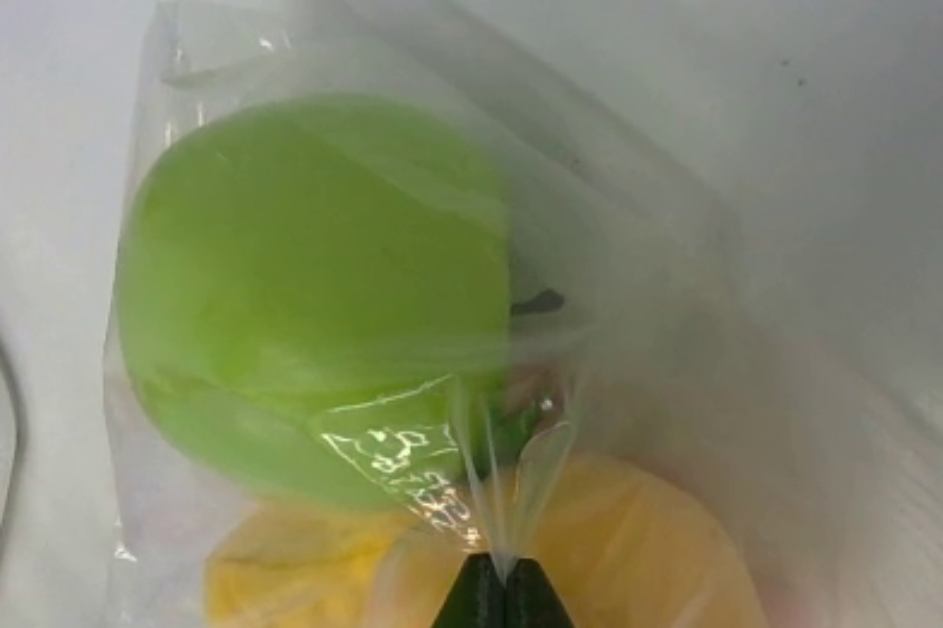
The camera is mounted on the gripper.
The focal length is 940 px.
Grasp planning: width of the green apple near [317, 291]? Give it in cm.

7.0 cm

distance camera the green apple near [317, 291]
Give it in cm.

15.1 cm

